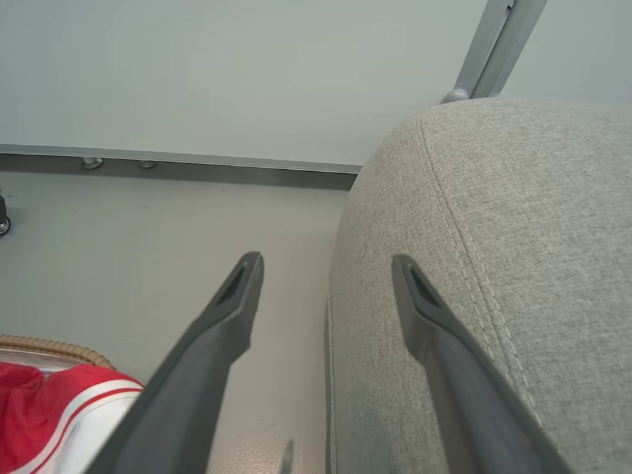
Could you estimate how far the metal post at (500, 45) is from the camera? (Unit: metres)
about 0.459 m
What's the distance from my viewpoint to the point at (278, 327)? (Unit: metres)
about 0.466 m
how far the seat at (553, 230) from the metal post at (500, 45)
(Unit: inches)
about 17.3 in
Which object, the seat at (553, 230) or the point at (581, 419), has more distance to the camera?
the seat at (553, 230)
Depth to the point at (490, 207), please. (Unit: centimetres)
about 17.1 cm
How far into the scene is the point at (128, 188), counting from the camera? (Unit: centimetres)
about 62.2 cm
